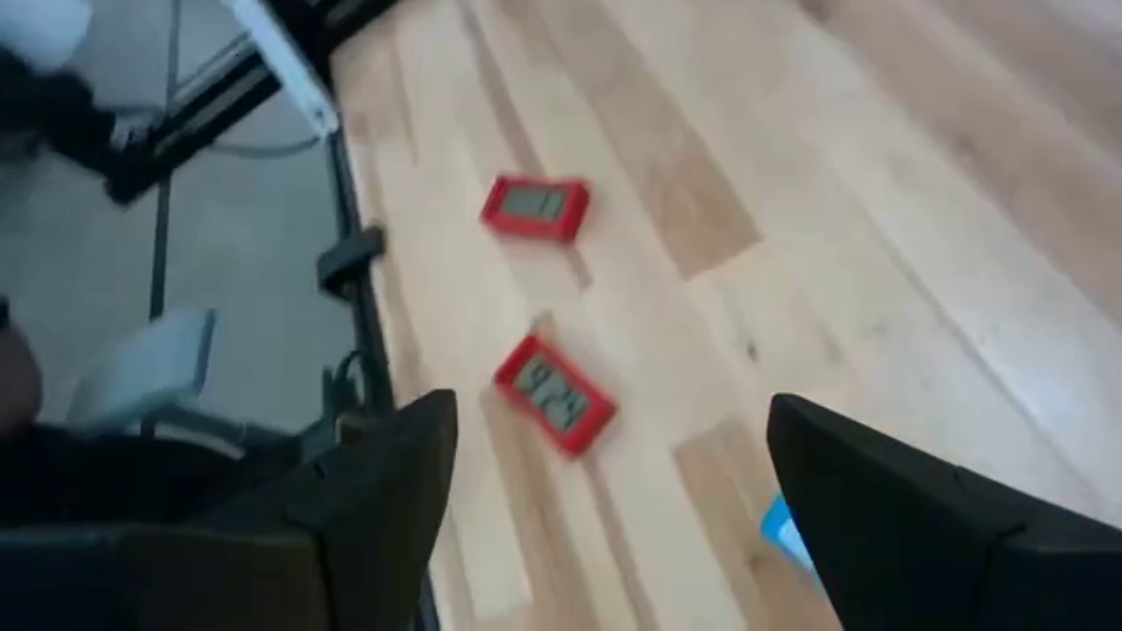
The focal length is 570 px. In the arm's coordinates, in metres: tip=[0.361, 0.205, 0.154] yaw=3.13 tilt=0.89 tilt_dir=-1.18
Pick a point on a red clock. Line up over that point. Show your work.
Red clock: pixel (539, 379)
Where the gripper would land: (756, 507)
Offset right in the image ≈ -0.099 m
Offset up in the image ≈ 0.068 m
Image right, in the arm's axes = (cos(yaw), sin(yaw)) = (cos(3.13), sin(3.13)) = (-1.000, 0.012)
Image up, in the arm's axes = (-sin(yaw), cos(yaw)) = (-0.012, -1.000)
Move = offset right × image right + offset up × image up = -0.099 × (-1.000, 0.012) + 0.068 × (-0.012, -1.000) = (0.098, -0.069) m
Target = tip + move = (0.361, 0.205) + (0.098, -0.069) = (0.459, 0.136) m
Distance to move = √(0.098² + (-0.069)²) = 0.120 m
Already lined up (within 0.02 m)? 0.120 ≥ 0.02, so no
